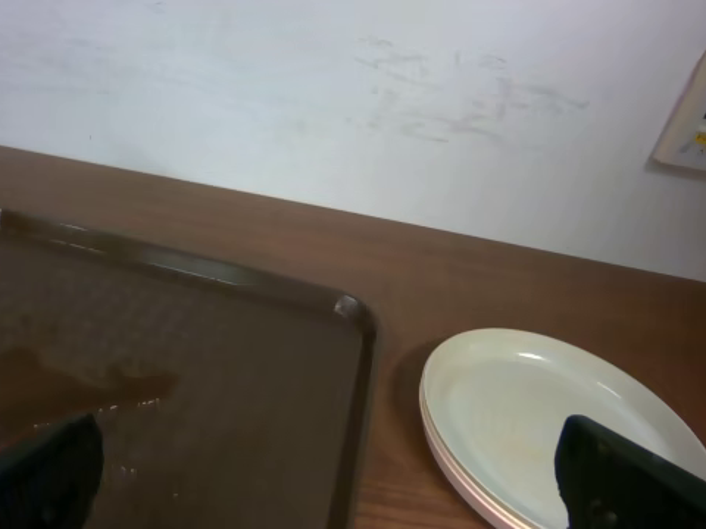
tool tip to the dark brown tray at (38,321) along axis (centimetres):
22.6
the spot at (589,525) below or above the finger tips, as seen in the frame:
below
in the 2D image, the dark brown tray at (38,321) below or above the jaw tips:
above
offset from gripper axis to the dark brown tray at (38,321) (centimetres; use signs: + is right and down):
(-21.3, 11.3)
